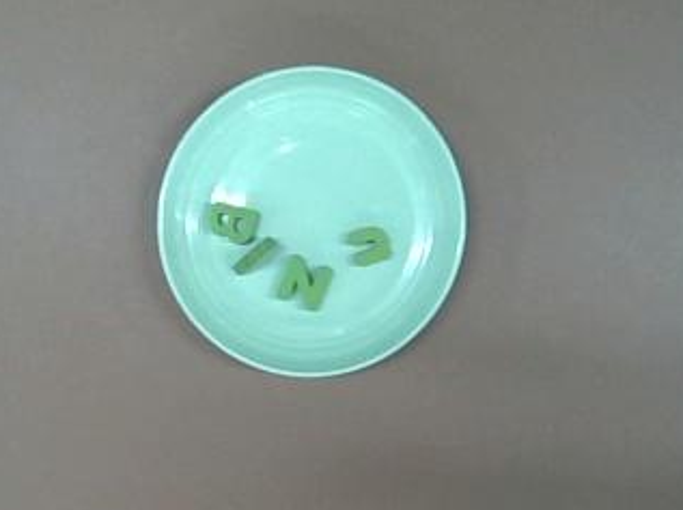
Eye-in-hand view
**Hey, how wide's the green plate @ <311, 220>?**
It measures about 0.198 m.

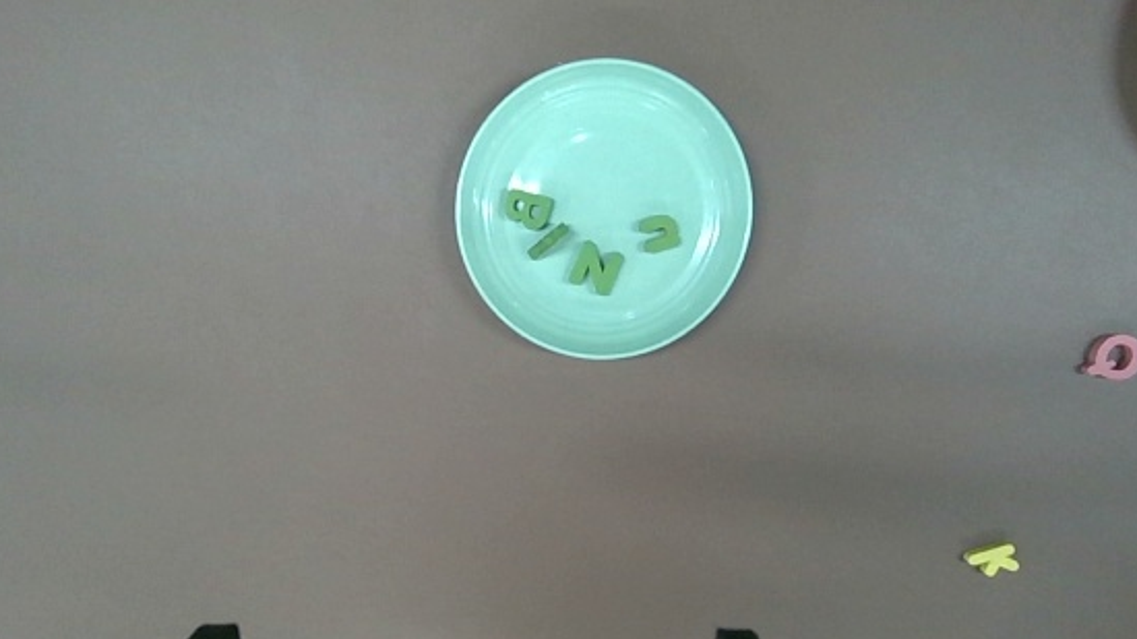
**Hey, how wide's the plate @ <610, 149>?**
It measures about 0.199 m.

